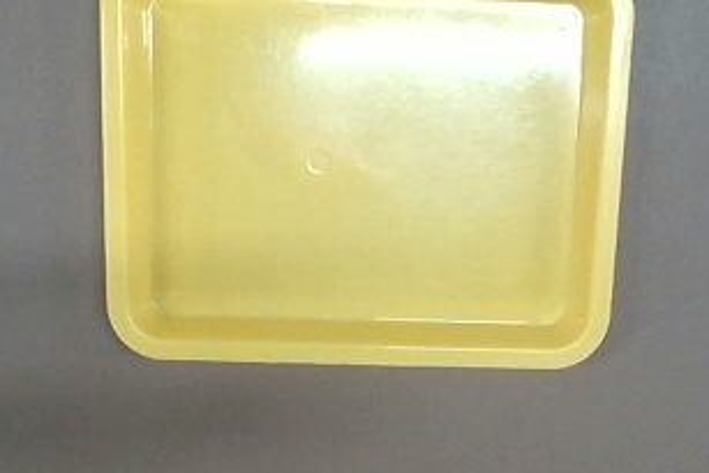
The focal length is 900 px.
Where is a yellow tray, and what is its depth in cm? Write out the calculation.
Position in the image: (363, 144)
Endpoints: (105, 149), (620, 164)
Apparent span = sqrt((620 - 105)**2 + (164 - 149)**2) = 515 px
Actual span ~ 33.0 cm
Distance from the camera = focal length * actual span / apparent span = 900 * 33.0 / 515 = 57.7 cm
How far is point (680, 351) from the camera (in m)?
0.621
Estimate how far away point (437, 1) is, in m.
0.580
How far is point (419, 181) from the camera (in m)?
0.602
